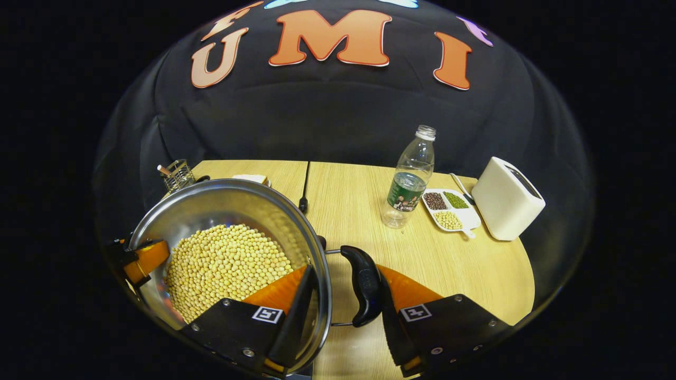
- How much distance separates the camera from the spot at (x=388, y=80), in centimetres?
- 32.4 cm.
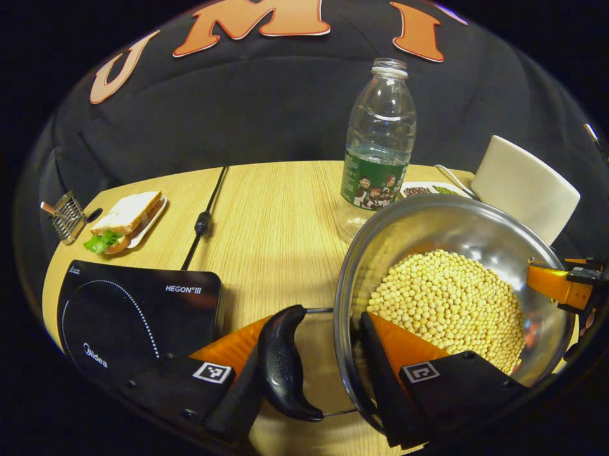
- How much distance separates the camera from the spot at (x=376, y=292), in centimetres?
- 16.2 cm.
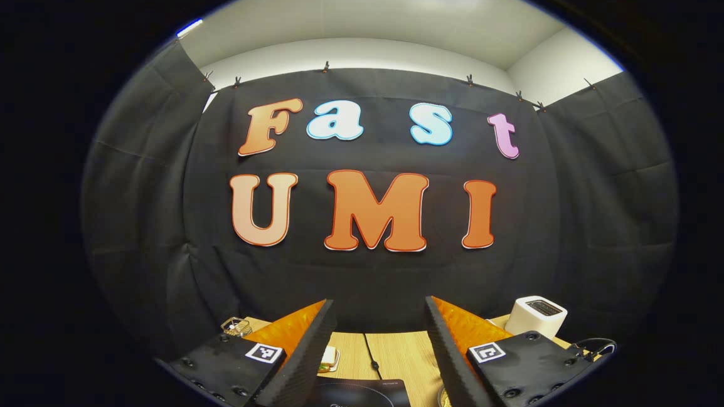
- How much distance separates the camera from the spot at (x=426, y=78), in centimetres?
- 84.8 cm.
